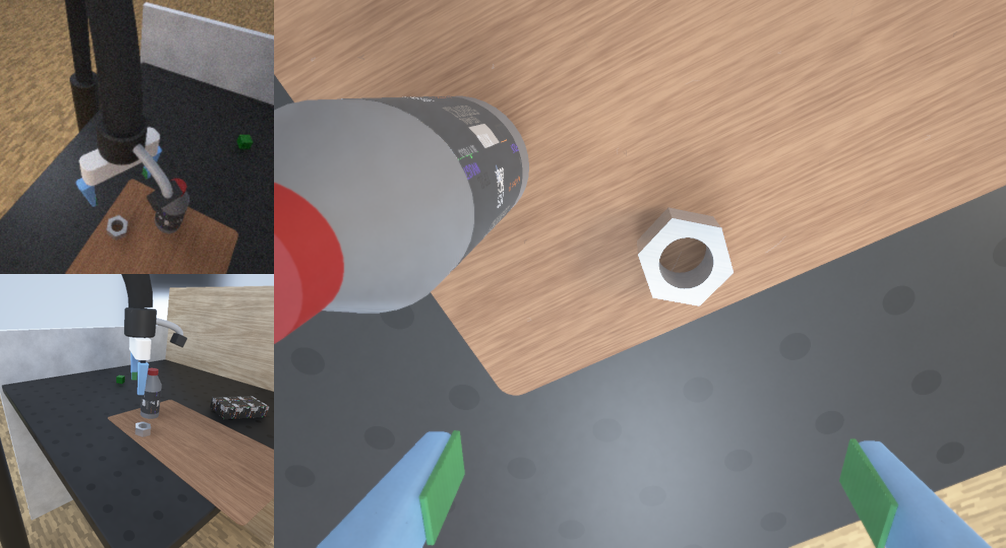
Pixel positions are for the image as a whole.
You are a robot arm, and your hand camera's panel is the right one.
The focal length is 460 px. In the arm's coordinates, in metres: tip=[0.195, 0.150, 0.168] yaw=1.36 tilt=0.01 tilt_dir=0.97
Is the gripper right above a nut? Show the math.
Nut: at (693, 279)
Where the gripper would land: (640, 280)
Gap right in the image ≈ 0.024 m
Gap up in the image ≈ 0.006 m
Image right, in the arm's axes = (cos(yaw), sin(yaw)) = (cos(1.36), sin(1.36)) = (0.209, 0.978)
Image up, in the arm's axes = (-sin(yaw), cos(yaw)) = (-0.978, 0.209)
Move = gap right × image right + gap up × image up = 0.024 × (0.209, 0.978) + 0.006 × (-0.978, 0.209) = (-0.001, 0.025) m
New position = tip + move = (0.195, 0.150) + (-0.001, 0.025) = (0.194, 0.175) m
Distance to move = √((-0.001)² + 0.025²) = 0.025 m
Lined up (within 0.02 m)? 0.025 ≥ 0.02, so no
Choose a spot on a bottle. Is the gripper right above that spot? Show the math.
Bottle: at (384, 198)
Where the gripper would land: (640, 280)
Gap right in the image ≈ -0.063 m
Gap up in the image ≈ 0.063 m
Image right, in the arm's axes = (cos(yaw), sin(yaw)) = (cos(1.36), sin(1.36)) = (0.209, 0.978)
Image up, in the arm's axes = (-sin(yaw), cos(yaw)) = (-0.978, 0.209)
Move = gap right × image right + gap up × image up = -0.063 × (0.209, 0.978) + 0.063 × (-0.978, 0.209) = (-0.075, -0.048) m
New position = tip + move = (0.195, 0.150) + (-0.075, -0.048) = (0.120, 0.102) m
Distance to move = √((-0.075)² + (-0.048)²) = 0.089 m
Lined up (within 0.02 m)? 0.089 ≥ 0.02, so no
